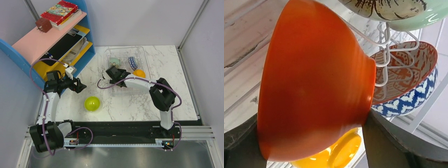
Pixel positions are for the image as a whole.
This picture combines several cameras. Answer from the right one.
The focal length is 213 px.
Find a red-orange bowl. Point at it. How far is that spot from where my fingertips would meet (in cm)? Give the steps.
Where the fingertips would meet: pixel (316, 110), depth ≈ 14.9 cm
Red-orange bowl: pixel (310, 80), depth ≈ 10.1 cm
Ahead = object depth − fingertip depth = 10.1 − 14.9 = -4.8 cm
Right of the fingertips ≈ -0.2 cm
Down from the fingertips ≈ -2.1 cm
Total distance = √(ahead² + right² + down²) = √((-4.8)² + (-0.2)² + (-2.1)²) = 5.2 cm
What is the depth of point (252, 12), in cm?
17.4
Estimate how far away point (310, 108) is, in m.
0.10
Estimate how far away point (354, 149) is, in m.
0.26
